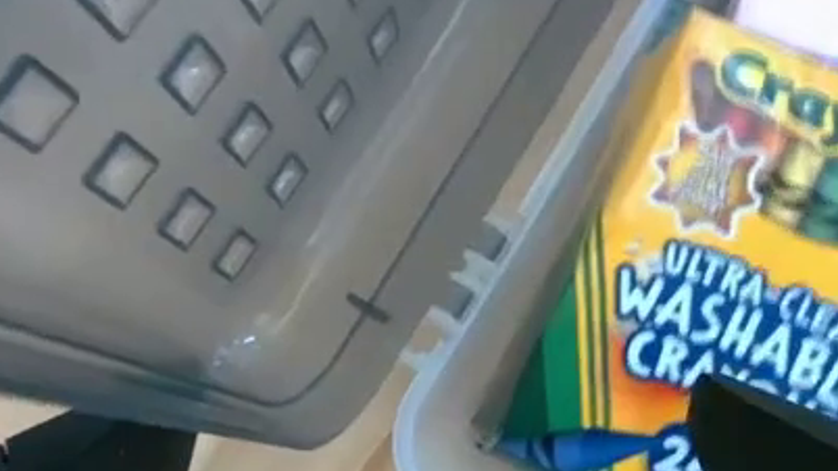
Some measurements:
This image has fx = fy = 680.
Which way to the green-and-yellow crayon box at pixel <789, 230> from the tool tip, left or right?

My answer: right.

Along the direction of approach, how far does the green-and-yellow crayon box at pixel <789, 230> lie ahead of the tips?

3.0 centimeters from the fingertips.

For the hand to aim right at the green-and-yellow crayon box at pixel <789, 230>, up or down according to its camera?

Up in the wrist-cam view.

